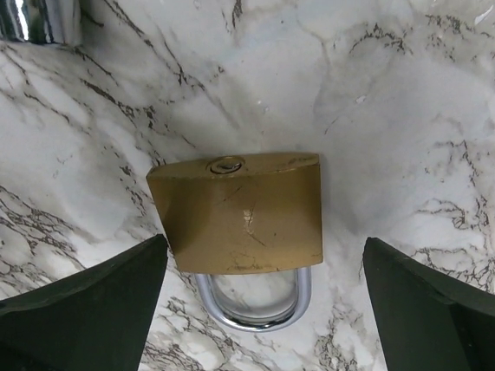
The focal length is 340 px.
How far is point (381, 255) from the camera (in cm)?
12.8
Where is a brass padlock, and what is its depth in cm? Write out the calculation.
Location: (237, 213)
Endpoints: (171, 247), (321, 239)
Span in pixels = √((321 - 171)² + (247 - 239)²) = 150 px
True span ≈ 6.4 cm
Depth = focal length · true span / span in pixels = 340 · 6.4 / 150 = 14.5 cm
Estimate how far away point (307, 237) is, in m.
0.143
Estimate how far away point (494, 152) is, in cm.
13.8
